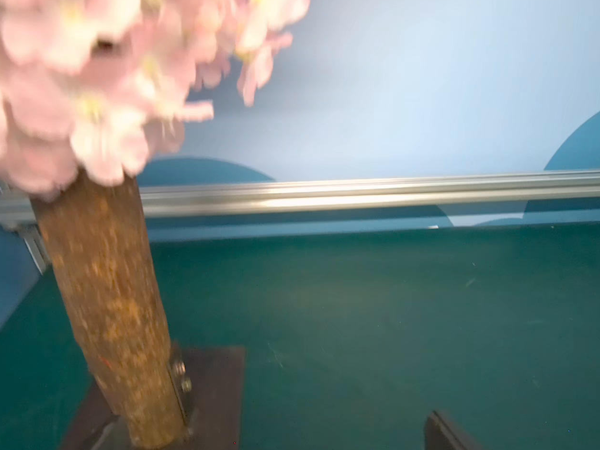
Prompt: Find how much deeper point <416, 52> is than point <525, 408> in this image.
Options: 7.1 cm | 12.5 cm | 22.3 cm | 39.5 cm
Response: 12.5 cm

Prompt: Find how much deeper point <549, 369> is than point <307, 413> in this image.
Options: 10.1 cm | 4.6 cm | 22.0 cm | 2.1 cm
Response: 4.6 cm

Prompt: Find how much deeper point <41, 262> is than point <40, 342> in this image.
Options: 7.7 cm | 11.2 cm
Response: 11.2 cm

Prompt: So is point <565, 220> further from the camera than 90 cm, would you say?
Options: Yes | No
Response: No

